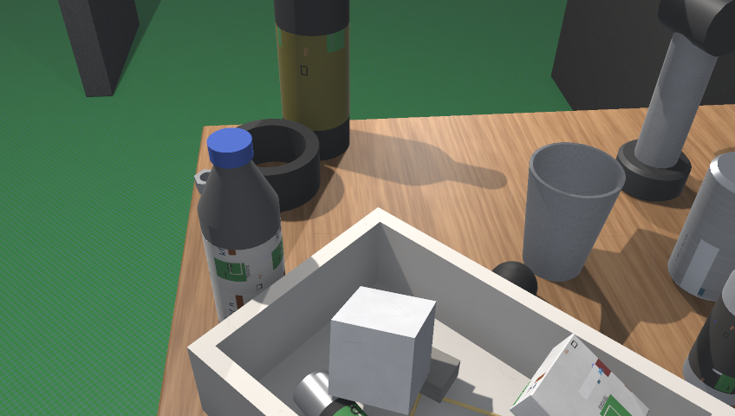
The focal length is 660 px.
[request] Can you measure the bottle at pixel (239, 224) to the surface at (729, 230)?
A. 391 mm
B. 737 mm
[reply] A.
[request] If I'm looking through this camera, how far away is the cup at pixel (565, 215)?
A. 545 mm
B. 328 mm
[reply] A.
[request] How far does the camera sit from the surface at (543, 193)?
A. 154 mm
B. 546 mm
C. 290 mm
D. 82 mm
[reply] B.
[request] Distance from camera to the surface at (695, 237): does it exceed 1300 mm?
A. Yes
B. No
[reply] B.
[request] What's the camera-distance offset of the surface at (729, 230) beyond the bottle at pixel (239, 224)?
A. 79 mm
B. 18 mm
C. 38 mm
[reply] A.
[request] Work out whether the surface at (159, 169) or the block at pixel (440, 375) is the more distant one.
A. the surface at (159, 169)
B. the block at pixel (440, 375)
[reply] A.
